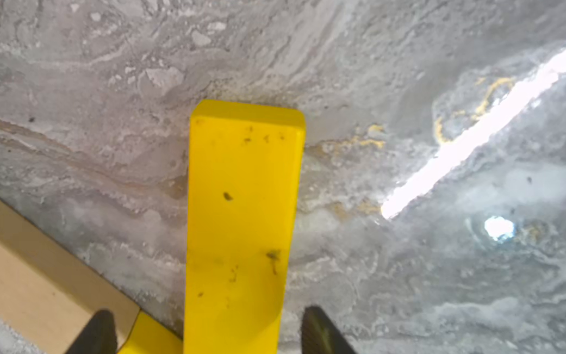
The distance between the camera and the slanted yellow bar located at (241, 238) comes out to 10.6 cm.
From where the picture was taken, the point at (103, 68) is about 9.9 cm away.
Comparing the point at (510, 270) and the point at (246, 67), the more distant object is the point at (510, 270).
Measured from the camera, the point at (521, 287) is 12.9 cm away.
